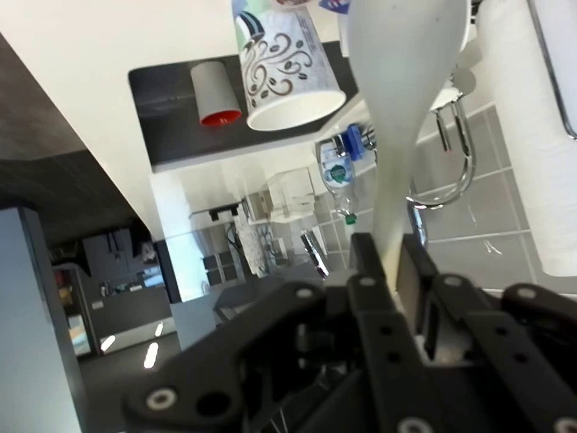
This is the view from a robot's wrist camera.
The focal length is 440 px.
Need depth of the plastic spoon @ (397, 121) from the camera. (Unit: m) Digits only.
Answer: 0.16
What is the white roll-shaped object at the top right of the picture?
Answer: a paper towel roll
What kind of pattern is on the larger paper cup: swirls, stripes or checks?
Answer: swirls
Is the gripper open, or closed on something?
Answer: closed on something
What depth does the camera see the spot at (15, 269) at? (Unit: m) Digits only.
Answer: 3.68
